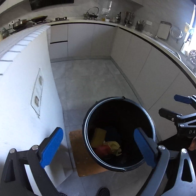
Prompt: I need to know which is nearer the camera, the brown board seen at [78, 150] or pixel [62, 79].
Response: The brown board seen at [78, 150].

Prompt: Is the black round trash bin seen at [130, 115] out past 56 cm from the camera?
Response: No.

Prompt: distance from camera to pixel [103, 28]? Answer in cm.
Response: 125.8 cm.

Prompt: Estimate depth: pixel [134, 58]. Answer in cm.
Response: 113.4 cm.

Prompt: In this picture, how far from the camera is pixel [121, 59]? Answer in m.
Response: 1.422 m.

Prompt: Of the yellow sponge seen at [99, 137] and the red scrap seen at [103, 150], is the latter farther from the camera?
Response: No.

